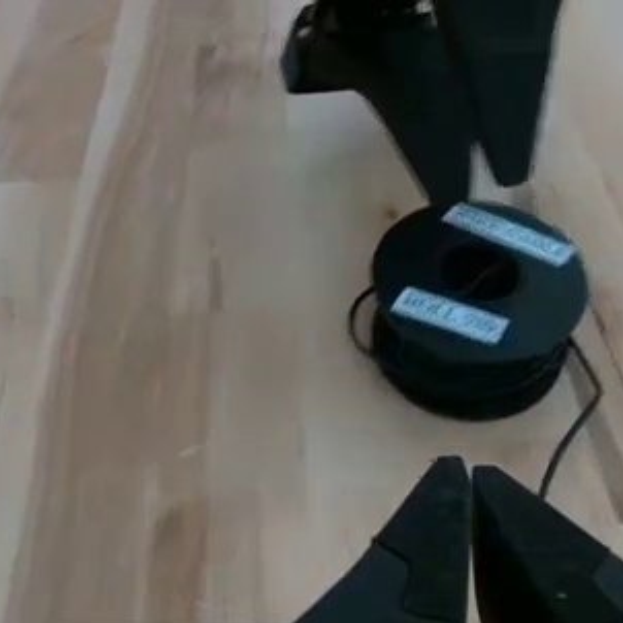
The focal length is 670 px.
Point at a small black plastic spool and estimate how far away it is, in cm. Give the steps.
Pixel: (471, 380)
Edges: (433, 412), (493, 243)
Apparent size = √((493 − 433)² + (412 − 243)²) = 179 px
True size ≈ 5.7 cm
Distance = focal length × true size / apparent size = 670 × 5.7 / 179 = 21.3 cm
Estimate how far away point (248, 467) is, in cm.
20.3
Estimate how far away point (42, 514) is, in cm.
19.1
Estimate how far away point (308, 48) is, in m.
0.229
